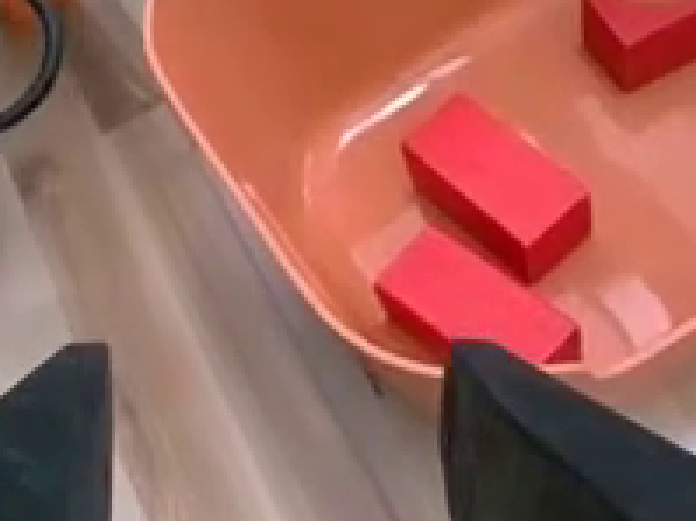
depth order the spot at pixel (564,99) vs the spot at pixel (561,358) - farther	The spot at pixel (564,99)
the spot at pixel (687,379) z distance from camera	39 cm
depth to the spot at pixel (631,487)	8 cm
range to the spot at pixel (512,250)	39 cm
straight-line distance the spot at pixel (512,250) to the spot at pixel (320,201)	8 cm
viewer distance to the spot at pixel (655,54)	42 cm
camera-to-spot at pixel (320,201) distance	44 cm
